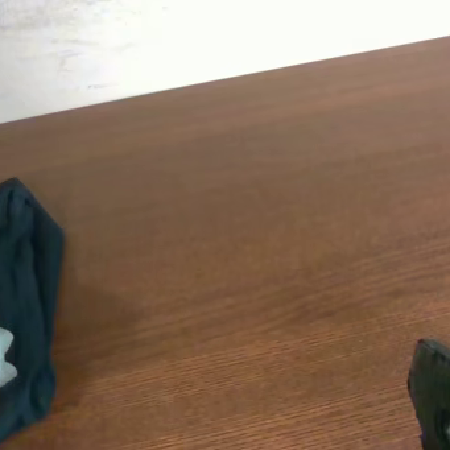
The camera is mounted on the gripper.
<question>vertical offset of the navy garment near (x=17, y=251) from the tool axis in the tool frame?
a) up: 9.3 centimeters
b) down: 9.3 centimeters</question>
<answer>b)</answer>
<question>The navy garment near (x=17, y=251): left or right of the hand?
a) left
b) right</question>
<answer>a)</answer>
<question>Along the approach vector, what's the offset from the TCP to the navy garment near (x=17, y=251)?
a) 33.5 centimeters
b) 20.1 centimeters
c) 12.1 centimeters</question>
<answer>b)</answer>
